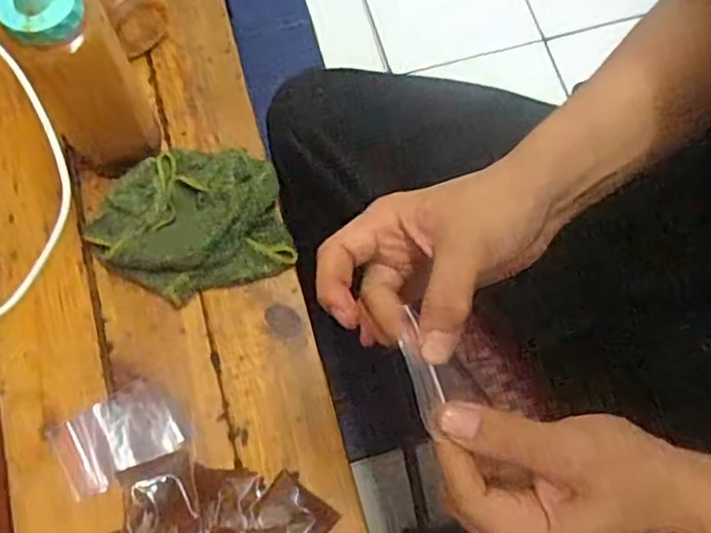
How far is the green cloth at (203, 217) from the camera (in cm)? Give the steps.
Opposite edges: (83, 237), (292, 239)
True size ~ 19.9 cm
Size in pixels = sqrt((292 - 83)**2 + (239 - 237)**2) = 209 px
Focal length ~ 670 px
Depth = focal length * true size / size in pixels = 670 * 19.9 / 209 = 63.8 cm
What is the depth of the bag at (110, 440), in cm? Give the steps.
Opposite edges: (62, 467), (180, 403)
True size ~ 11.9 cm
Size in pixels = sqrt((180 - 62)**2 + (467 - 403)**2) = 134 px
Depth = focal length * true size / size in pixels = 670 * 11.9 / 134 = 59.5 cm
